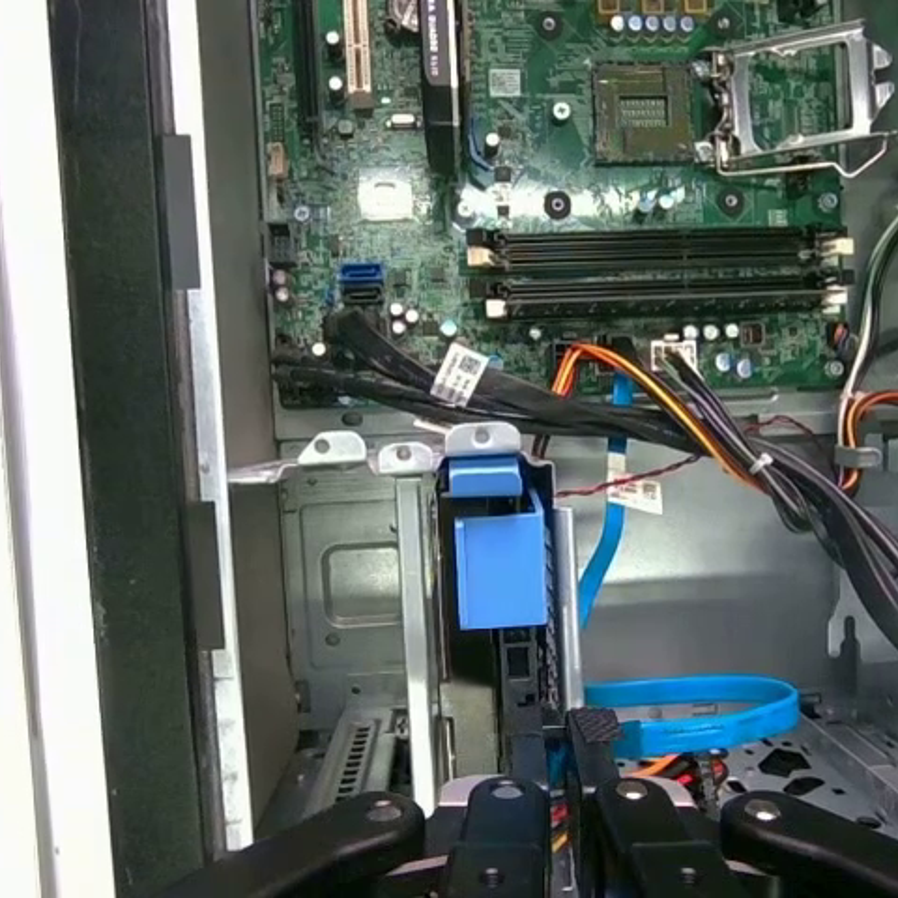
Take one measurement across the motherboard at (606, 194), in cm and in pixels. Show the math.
True size ~ 24.2 cm
Edges: (266, 194), (839, 194)
Size in the image = 839 - 266 = 573 px
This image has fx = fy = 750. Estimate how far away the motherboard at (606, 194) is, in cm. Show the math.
Distance from the camera = focal length * true size / size in the image = 750 * 24.2 / 573 = 31.7 cm
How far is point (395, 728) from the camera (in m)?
0.30
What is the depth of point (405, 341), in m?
0.31
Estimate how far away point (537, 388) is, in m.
0.24
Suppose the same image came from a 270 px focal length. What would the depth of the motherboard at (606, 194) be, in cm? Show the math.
Distance from the camera = focal length * true size / size in the image = 270 * 24.2 / 573 = 11.4 cm
